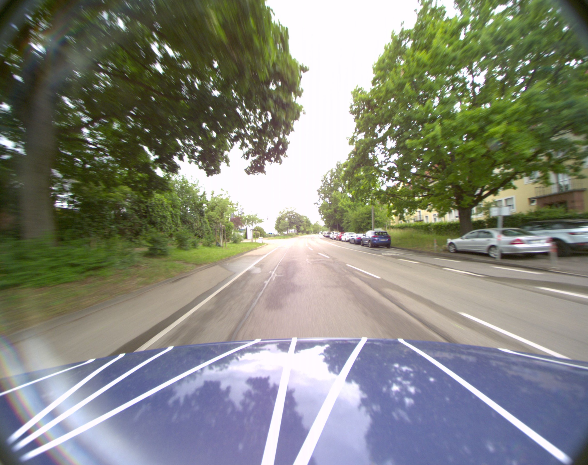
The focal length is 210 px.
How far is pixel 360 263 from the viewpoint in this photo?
11.0m

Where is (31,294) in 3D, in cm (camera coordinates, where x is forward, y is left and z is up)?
(432, 550, -125)

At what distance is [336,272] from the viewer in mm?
8785

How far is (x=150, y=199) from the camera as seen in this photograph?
10957 millimetres

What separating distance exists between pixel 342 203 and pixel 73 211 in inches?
1713

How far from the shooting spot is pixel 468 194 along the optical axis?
16.4 metres

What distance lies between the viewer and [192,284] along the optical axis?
7.25 metres

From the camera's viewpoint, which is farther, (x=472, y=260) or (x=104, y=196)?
(x=104, y=196)

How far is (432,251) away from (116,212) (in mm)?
20814

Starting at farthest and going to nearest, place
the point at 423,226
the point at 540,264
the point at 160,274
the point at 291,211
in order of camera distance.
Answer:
the point at 291,211 → the point at 423,226 → the point at 540,264 → the point at 160,274

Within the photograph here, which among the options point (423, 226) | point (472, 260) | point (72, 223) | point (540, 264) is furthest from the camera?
point (423, 226)

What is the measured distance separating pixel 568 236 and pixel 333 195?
1662 inches

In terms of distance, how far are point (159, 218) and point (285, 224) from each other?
59033 mm

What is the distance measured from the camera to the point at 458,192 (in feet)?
46.3

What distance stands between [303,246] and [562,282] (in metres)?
20.0

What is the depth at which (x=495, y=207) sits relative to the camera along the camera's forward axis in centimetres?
2236

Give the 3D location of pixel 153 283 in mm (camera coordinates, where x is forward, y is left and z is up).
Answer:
(6581, 4518, -1531)

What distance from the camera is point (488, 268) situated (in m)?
8.89

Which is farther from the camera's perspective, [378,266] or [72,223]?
[72,223]

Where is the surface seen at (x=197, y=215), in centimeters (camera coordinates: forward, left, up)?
(2274, 1072, 211)

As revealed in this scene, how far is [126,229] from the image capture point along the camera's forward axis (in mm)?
13321

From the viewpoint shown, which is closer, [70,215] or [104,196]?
[70,215]

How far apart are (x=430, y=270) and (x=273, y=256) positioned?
958cm
